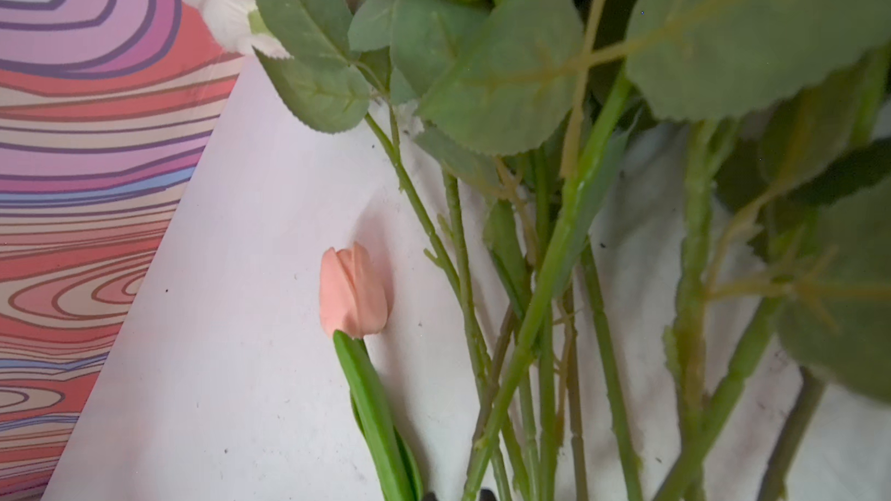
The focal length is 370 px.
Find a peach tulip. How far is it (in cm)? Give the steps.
Position in the image: (354, 306)
Edge pixels: (341, 250), (358, 337)
Span in pixels = sqrt((358 - 341)^2 + (337 - 250)^2) = 89 px
True span: about 4.0 cm
Depth = focal length * true span / span in pixels = 370 * 4.0 / 89 = 16.6 cm
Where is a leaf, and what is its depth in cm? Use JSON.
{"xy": [499, 99], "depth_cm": 10.1}
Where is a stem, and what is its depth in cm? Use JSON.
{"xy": [619, 417], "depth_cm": 12.9}
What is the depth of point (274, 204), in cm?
26.2
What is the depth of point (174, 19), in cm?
28.5
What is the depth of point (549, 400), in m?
0.12
